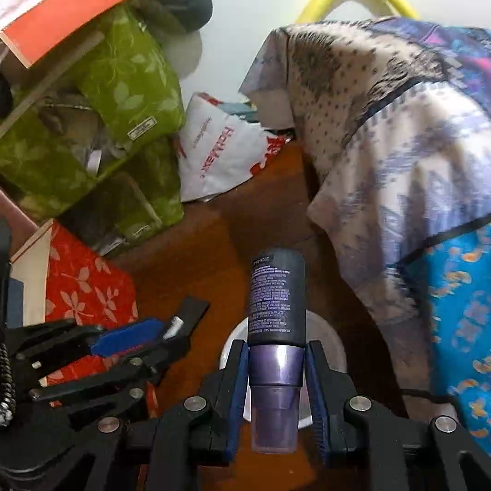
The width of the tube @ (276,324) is 22 mm.
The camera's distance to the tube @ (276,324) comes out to 111 mm.
